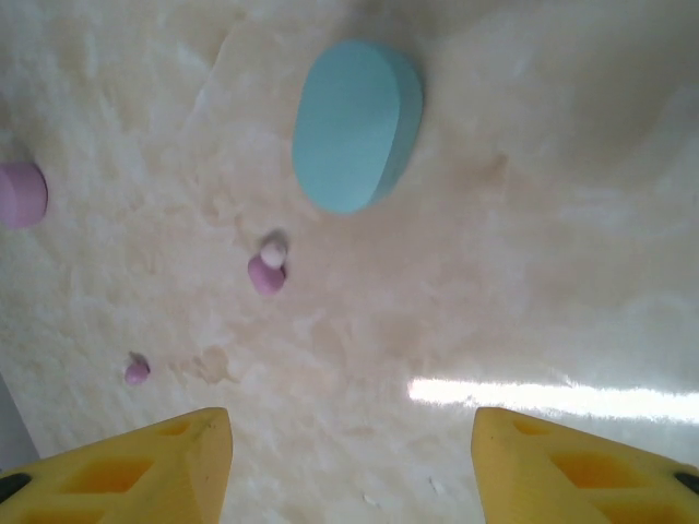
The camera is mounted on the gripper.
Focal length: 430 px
Does the light blue egg-shaped charging case at x=355, y=122 measure wider than 10 centimeters across?
Answer:
No
Which one's nearer, the light blue egg-shaped charging case at x=355, y=122 or the pink case at x=20, y=194?
Answer:
The light blue egg-shaped charging case
